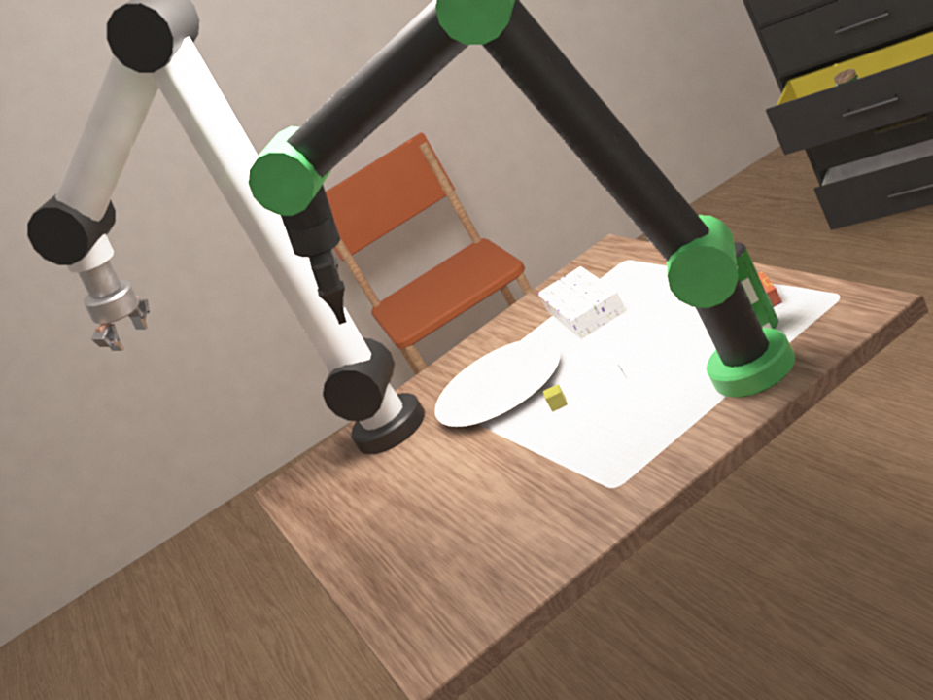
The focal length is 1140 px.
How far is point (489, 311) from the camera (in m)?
4.169
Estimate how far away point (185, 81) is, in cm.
167.0
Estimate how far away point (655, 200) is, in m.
1.417
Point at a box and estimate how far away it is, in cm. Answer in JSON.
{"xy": [582, 302], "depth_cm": 191.9}
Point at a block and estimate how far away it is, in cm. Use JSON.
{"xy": [555, 398], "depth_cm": 173.0}
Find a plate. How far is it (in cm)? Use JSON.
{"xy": [498, 382], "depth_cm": 191.4}
